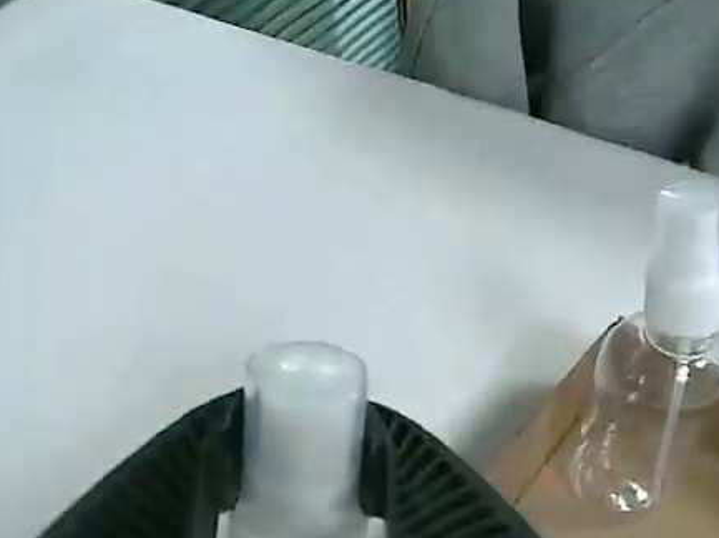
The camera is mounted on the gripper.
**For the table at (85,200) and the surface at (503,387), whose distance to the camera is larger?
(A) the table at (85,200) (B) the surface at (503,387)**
(A)

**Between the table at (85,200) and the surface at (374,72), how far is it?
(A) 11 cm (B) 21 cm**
(B)

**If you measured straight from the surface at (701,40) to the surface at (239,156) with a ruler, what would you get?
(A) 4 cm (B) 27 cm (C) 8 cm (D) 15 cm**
(B)

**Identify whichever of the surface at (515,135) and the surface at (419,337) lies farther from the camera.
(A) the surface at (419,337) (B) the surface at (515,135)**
(B)

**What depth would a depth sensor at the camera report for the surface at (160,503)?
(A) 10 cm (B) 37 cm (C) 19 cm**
(A)

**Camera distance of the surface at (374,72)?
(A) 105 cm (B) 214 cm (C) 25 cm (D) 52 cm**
(D)

